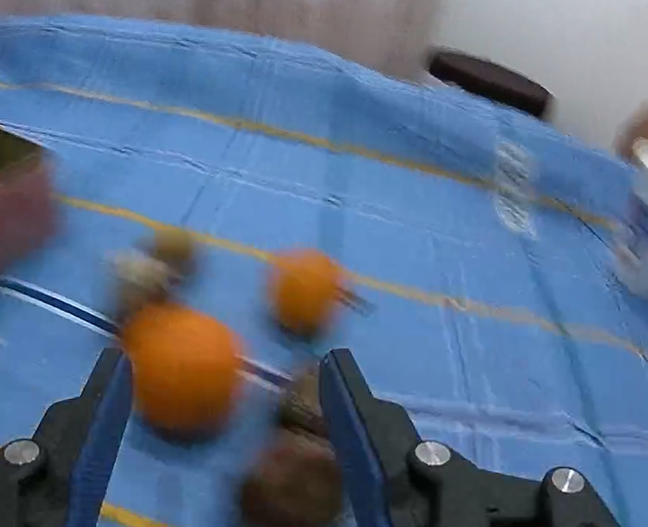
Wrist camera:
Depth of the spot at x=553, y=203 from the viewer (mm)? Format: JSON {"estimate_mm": 385}
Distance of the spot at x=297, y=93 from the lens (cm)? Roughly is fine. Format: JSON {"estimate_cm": 39}
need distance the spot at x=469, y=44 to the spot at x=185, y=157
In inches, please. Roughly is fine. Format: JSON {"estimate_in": 94}
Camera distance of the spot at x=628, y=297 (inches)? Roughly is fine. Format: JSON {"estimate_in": 13}
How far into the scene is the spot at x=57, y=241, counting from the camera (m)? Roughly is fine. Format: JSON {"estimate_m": 0.23}
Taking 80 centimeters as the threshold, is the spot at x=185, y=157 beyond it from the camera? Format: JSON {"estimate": false}
